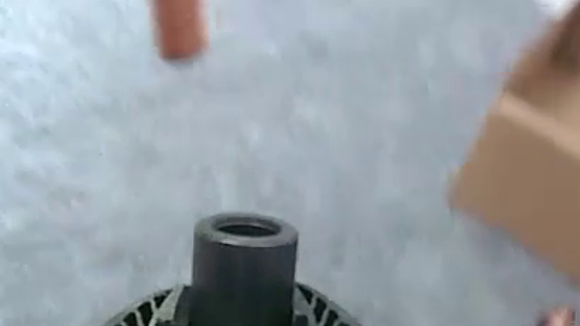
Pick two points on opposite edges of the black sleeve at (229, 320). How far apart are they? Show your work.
Real span ~ 2.0 cm
Endpoints: (187, 319), (293, 323)
Span in pixels = sqrt((293 - 187)**2 + (323 - 319)**2) = 106 px
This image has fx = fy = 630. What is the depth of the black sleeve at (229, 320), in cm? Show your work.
Depth = focal length * real span / span in pixels = 630 * 2.0 / 106 = 11.9 cm
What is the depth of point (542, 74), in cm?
43.3
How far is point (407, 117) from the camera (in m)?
0.385
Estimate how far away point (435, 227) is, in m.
0.331
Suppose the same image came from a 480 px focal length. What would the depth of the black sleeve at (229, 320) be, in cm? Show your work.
Depth = focal length * real span / span in pixels = 480 * 2.0 / 106 = 9.1 cm
